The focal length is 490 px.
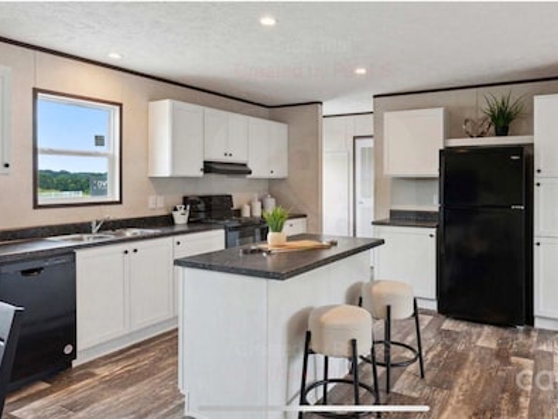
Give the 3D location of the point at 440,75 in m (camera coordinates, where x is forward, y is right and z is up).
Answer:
(4.31, 1.45, 1.20)

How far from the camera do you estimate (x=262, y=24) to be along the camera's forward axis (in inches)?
120

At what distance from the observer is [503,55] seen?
365 cm

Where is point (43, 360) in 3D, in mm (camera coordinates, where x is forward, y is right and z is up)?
(3076, -1420, -910)

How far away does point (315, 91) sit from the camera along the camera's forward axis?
5.17 metres

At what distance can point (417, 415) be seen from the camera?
2.53m

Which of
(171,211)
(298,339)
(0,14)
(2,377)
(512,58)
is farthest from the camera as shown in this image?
(171,211)

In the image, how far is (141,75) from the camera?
4397mm

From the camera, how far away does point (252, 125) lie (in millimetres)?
5390

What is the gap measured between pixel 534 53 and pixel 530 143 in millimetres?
870

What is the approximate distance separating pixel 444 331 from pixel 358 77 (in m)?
2.36

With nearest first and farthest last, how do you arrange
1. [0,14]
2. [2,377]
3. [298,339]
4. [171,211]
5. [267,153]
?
[2,377], [298,339], [0,14], [171,211], [267,153]

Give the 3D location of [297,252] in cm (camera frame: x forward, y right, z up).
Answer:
(274, 10, -24)

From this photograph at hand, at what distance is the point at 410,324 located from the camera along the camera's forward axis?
414 centimetres

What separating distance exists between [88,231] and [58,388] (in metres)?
1.32

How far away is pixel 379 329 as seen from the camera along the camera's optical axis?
406 cm

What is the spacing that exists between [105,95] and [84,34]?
848 millimetres

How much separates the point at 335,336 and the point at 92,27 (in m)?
2.41

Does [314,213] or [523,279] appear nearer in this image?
[523,279]

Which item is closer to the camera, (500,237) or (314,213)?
(500,237)

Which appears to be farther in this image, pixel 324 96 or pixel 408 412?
pixel 324 96

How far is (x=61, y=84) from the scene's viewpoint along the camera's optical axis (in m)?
3.78

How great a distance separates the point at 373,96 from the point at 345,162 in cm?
201
